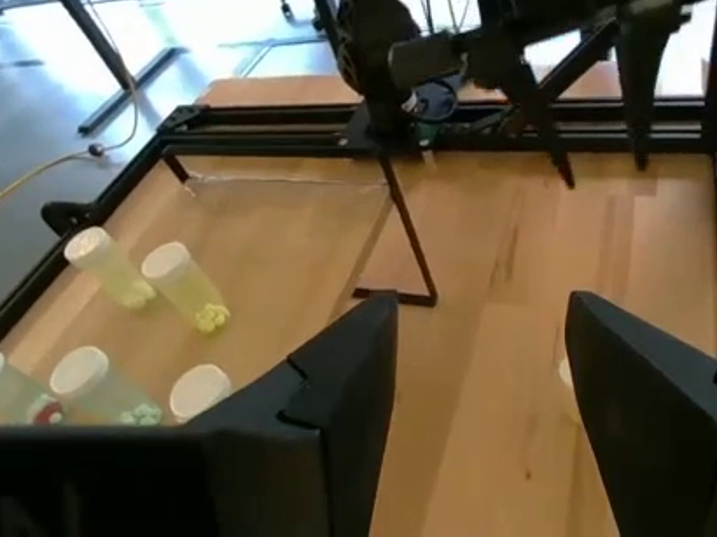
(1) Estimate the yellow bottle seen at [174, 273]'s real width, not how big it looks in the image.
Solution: 2.5 centimeters
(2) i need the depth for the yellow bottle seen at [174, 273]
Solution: 31.8 centimeters
